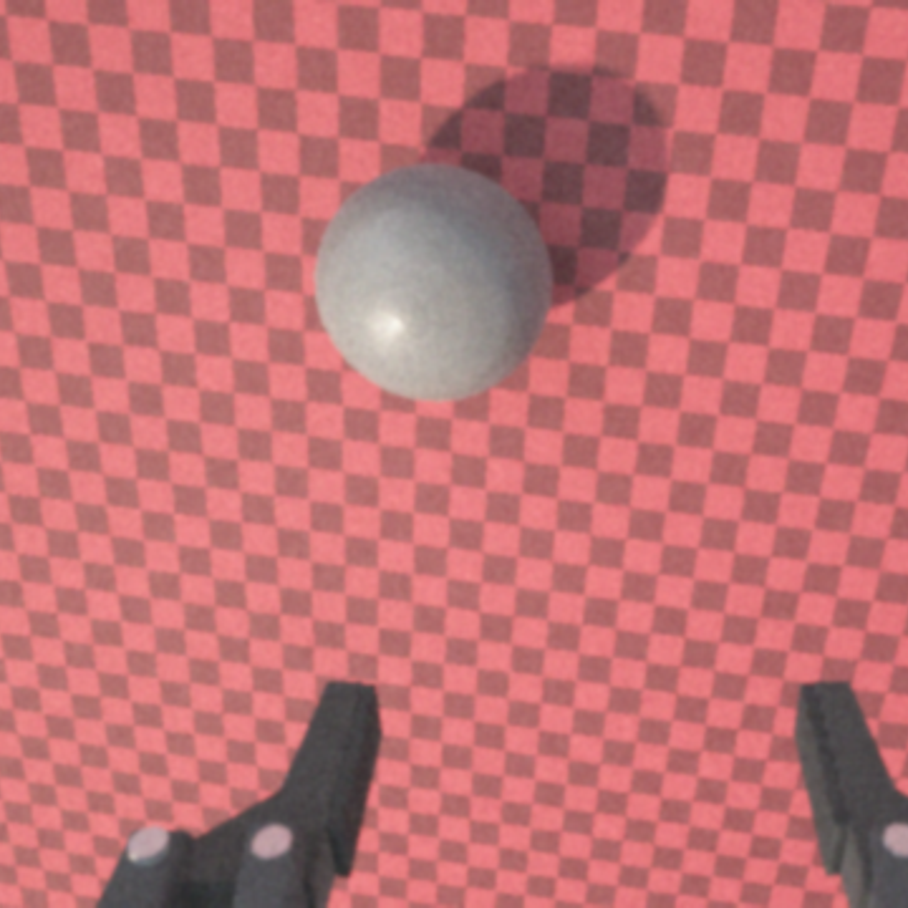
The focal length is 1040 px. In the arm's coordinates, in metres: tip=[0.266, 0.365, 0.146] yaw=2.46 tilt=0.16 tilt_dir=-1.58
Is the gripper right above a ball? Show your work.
Ball: at (432, 281)
Where the gripper would land: (640, 377)
Gap right in the picture ≈ -0.043 m
Gap up in the picture ≈ 0.041 m
Picture right, in the arm's axes = (cos(yaw), sin(yaw)) = (cos(2.46), sin(2.46)) = (-0.777, 0.630)
Picture up, in the arm's axes = (-sin(yaw), cos(yaw)) = (-0.630, -0.777)
Move = gap right × picture right + gap up × picture up = -0.043 × (-0.777, 0.630) + 0.041 × (-0.630, -0.777) = (0.008, -0.059) m
Target = tip + move = (0.266, 0.365) + (0.008, -0.059) = (0.274, 0.306) m
Distance to move = √(0.008² + (-0.059)²) = 0.060 m
Lined up (within 0.02 m)? 0.060 ≥ 0.02, so no
